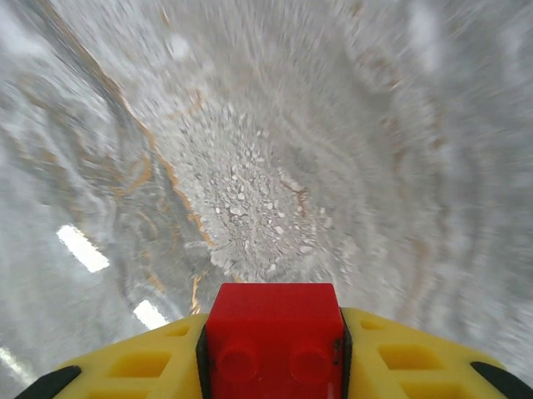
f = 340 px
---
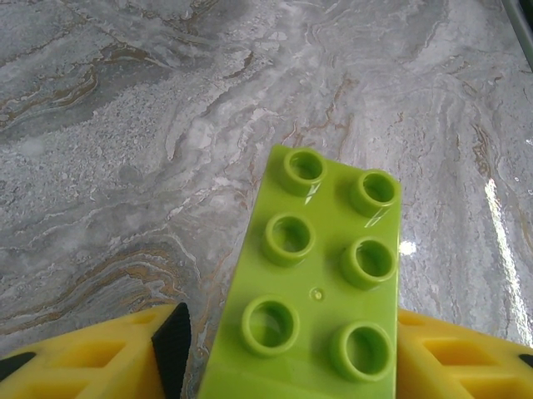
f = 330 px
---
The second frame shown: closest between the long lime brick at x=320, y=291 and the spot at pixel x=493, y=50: long lime brick at x=320, y=291
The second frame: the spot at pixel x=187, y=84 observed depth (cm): 22.4
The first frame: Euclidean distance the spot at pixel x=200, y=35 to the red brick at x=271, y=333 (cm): 14.0
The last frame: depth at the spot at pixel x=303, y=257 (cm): 6.7
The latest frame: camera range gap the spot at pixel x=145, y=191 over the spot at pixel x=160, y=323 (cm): 10.3
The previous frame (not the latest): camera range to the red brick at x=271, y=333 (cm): 7.5
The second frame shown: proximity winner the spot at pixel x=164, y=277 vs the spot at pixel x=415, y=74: spot at pixel x=164, y=277
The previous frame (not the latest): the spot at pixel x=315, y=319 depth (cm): 7.6
